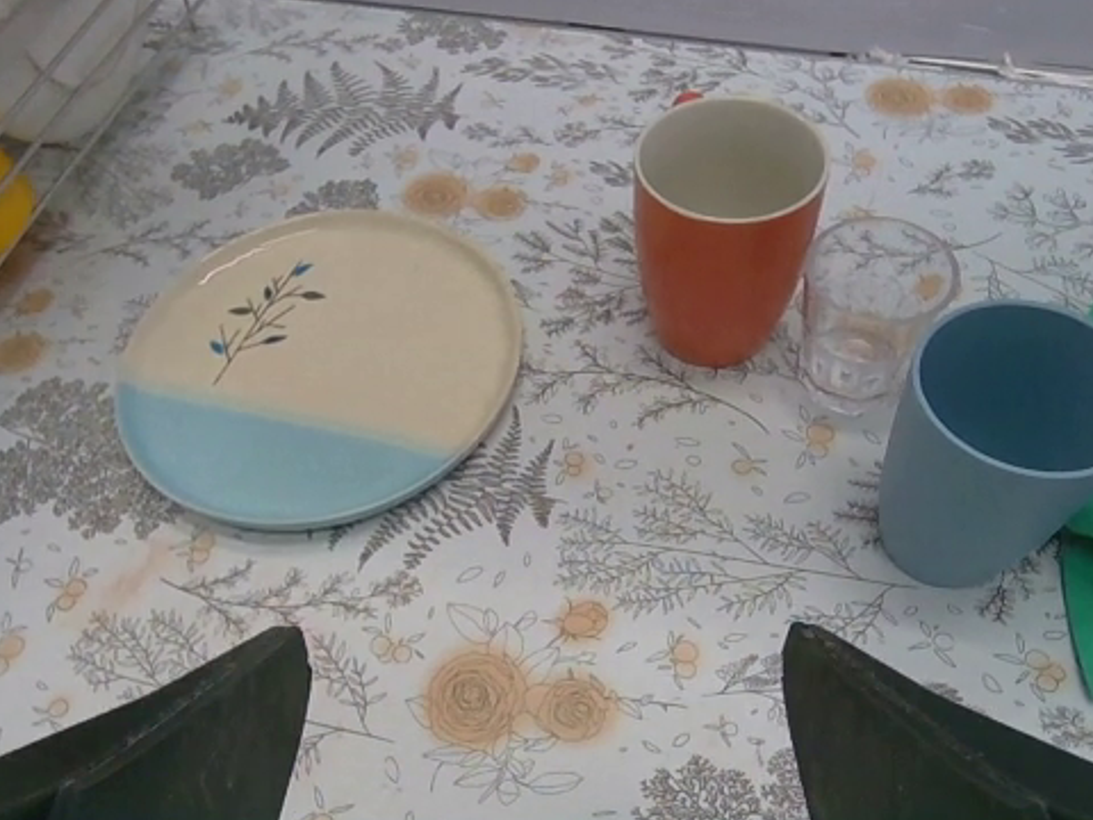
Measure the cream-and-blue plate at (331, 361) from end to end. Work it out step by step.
True span ~ 21.0 cm
Edges: (121, 437), (516, 305)
Span in the image = sqrt((516 - 121)**2 + (437 - 305)**2) = 416 px
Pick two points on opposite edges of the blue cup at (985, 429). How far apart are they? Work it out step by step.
True span ~ 7.6 cm
Edges: (914, 356), (1070, 516)
Span in the image = sqrt((1070 - 914)**2 + (516 - 356)**2) = 223 px
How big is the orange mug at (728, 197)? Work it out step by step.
True span ~ 12.0 cm
Edges: (716, 368), (736, 100)
Span in the image = sqrt((736 - 716)**2 + (368 - 100)**2) = 269 px
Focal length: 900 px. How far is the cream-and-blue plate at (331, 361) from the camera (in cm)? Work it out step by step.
Distance from the camera = focal length * true span / span in the image = 900 * 21.0 / 416 = 45.4 cm
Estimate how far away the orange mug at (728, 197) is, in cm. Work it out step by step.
Distance from the camera = focal length * true span / span in the image = 900 * 12.0 / 269 = 40.1 cm
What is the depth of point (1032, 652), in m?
0.36
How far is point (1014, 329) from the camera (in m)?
0.33
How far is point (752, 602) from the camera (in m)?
0.38
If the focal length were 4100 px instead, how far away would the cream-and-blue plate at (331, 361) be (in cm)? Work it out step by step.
Distance from the camera = focal length * true span / span in the image = 4100 * 21.0 / 416 = 207.0 cm
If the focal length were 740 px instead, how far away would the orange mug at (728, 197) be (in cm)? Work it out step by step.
Distance from the camera = focal length * true span / span in the image = 740 * 12.0 / 269 = 33.0 cm
